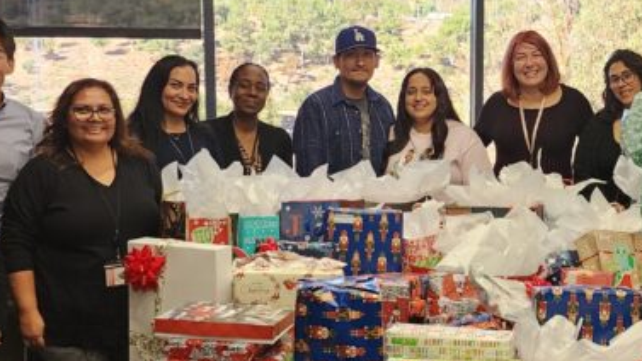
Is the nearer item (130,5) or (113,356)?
(113,356)

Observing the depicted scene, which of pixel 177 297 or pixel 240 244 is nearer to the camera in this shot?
pixel 177 297

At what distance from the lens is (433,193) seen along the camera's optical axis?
298cm

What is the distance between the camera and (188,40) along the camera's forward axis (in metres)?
6.01

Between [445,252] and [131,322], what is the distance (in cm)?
79

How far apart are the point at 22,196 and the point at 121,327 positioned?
1.52 ft

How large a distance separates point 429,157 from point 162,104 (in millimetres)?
1049

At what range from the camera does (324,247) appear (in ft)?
8.32

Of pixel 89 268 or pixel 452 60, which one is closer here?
pixel 89 268

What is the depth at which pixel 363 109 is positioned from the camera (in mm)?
4161

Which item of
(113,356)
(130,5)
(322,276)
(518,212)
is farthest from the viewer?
(130,5)

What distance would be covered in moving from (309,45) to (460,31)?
38.0 inches

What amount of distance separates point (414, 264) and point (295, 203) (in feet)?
1.41

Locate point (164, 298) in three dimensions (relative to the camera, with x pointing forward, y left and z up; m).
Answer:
(2.29, 0.35, -0.27)

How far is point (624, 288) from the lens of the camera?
200 cm

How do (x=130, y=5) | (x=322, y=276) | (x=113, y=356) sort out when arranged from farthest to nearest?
1. (x=130, y=5)
2. (x=113, y=356)
3. (x=322, y=276)

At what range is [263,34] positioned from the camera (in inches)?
241

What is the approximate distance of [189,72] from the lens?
390 centimetres

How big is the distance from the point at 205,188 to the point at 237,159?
1232 mm

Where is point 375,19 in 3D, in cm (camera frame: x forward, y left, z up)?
(623, -35, 101)

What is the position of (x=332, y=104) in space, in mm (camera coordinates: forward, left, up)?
(4157, -53, 316)

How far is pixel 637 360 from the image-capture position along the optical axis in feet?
5.43

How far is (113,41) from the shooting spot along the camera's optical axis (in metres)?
5.98
